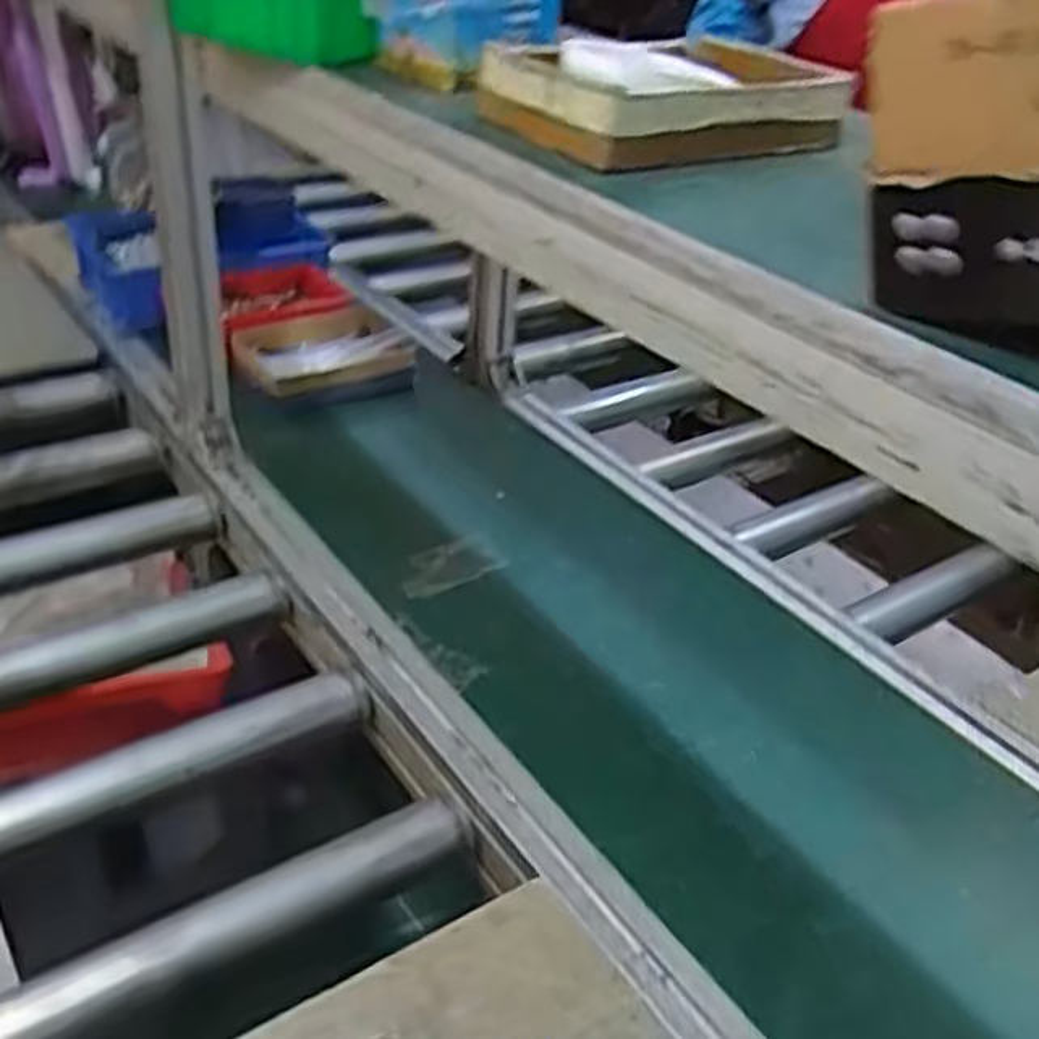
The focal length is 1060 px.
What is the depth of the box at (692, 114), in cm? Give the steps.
Edge pixels: (478, 112), (852, 98)
True size ~ 21.8 cm
Size in pixels = sqrt((852 - 478)**2 + (112 - 98)**2) = 374 px
Depth = focal length * true size / size in pixels = 1060 * 21.8 / 374 = 61.8 cm
